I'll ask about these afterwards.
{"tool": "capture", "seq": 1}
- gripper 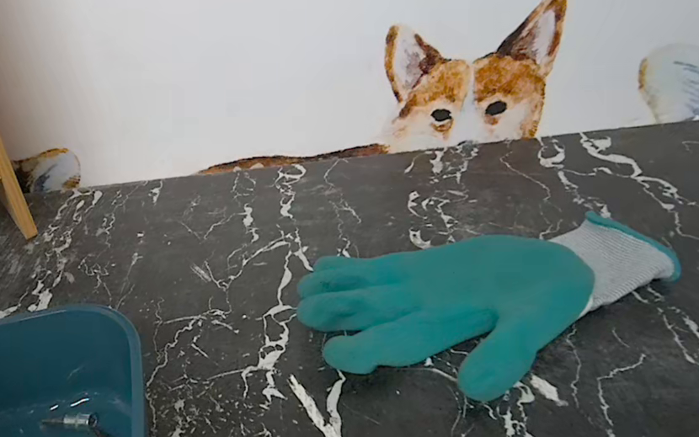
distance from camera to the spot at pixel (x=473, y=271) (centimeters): 39.0
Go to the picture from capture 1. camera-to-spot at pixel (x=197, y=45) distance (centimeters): 54.2
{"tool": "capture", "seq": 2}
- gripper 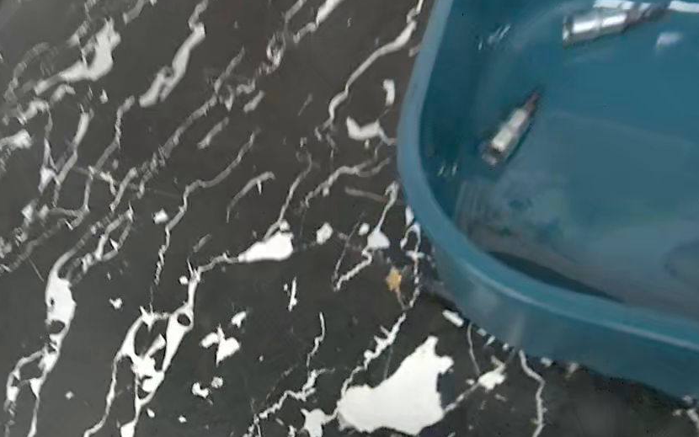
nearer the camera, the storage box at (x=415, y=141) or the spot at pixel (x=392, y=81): storage box at (x=415, y=141)
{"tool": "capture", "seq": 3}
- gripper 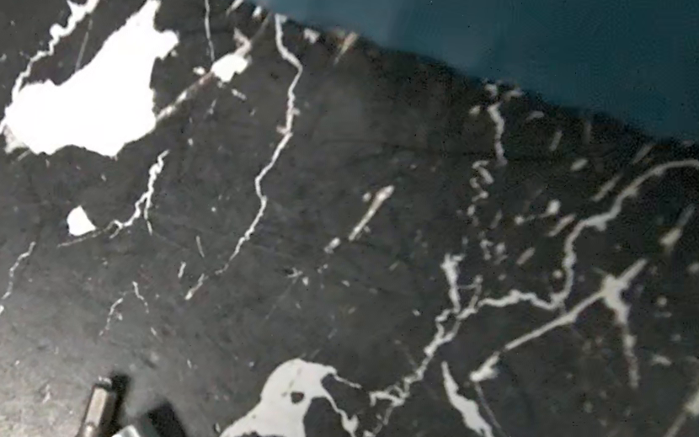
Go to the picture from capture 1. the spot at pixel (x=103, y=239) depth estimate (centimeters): 47.2
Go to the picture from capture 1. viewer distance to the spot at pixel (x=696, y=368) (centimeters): 35.3
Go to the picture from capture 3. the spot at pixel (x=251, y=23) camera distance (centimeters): 12.1
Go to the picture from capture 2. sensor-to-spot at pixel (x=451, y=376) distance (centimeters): 20.3
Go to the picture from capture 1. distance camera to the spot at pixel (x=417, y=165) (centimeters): 54.8
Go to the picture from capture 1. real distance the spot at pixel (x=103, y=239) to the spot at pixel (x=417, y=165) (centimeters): 29.0
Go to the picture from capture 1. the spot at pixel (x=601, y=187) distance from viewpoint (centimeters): 50.5
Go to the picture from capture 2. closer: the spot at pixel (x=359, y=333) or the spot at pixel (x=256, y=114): spot at pixel (x=359, y=333)
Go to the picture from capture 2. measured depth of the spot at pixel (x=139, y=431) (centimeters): 20.1
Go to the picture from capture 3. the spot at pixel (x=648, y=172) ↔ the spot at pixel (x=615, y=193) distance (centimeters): 0.7
